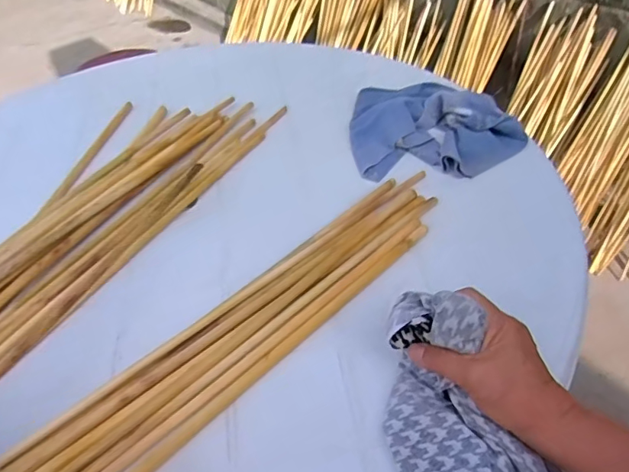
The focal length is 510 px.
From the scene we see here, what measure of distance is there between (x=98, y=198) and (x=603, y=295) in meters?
1.131

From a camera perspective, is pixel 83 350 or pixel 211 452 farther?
pixel 83 350

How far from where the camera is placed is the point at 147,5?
8.326 feet

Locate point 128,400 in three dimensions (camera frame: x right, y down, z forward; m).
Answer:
(-0.151, 0.135, 0.412)

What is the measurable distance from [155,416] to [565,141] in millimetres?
1253

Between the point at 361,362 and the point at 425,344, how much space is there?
67 millimetres

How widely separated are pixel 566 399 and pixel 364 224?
0.265 meters

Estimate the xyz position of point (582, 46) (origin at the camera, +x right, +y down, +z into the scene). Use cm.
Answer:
(64.3, -44.9, 125.9)

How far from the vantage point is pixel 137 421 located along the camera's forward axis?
0.401 m

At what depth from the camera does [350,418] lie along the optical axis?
397 mm

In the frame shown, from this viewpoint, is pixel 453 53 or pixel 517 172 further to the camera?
pixel 453 53

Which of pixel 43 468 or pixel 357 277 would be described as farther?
pixel 357 277

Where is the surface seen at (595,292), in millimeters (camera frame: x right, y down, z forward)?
(691, 142, 1238)

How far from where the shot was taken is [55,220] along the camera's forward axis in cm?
57.0

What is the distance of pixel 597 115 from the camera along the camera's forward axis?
125.4cm

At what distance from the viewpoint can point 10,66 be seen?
2.255 m

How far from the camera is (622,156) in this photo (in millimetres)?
1239

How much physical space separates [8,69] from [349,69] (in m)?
1.994

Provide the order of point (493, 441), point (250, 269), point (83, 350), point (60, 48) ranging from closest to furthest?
point (493, 441) < point (83, 350) < point (250, 269) < point (60, 48)

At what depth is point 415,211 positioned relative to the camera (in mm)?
561

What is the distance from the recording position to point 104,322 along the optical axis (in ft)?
1.590

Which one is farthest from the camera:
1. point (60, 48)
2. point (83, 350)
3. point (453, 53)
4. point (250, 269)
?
point (60, 48)

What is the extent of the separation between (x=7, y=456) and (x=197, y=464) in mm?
148
